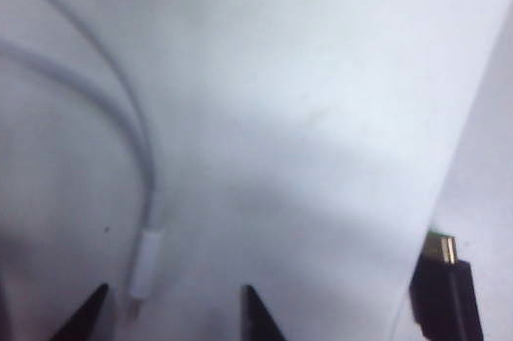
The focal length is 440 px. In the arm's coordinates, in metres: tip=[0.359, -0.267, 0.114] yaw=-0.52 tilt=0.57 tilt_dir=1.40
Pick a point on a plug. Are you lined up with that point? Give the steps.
Plug: pixel (145, 258)
Where the gripper would land: (208, 254)
Offset right in the image ≈ -0.018 m
Offset up in the image ≈ -0.003 m
Image right, in the arm's axes = (cos(yaw), sin(yaw)) = (cos(-0.52), sin(-0.52)) = (0.868, -0.497)
Image up, in the arm's axes = (-sin(yaw), cos(yaw)) = (0.497, 0.868)
Move = offset right · image right + offset up · image up = -0.018 · (0.868, -0.497) + (-0.003) · (0.497, 0.868) = (-0.017, 0.006) m
Goal = tip + move = (0.359, -0.267) + (-0.017, 0.006) = (0.342, -0.261) m
Distance to move = √((-0.017)² + 0.006²) = 0.018 m
Lined up (within 0.02 m)? 0.018 < 0.02, so yes
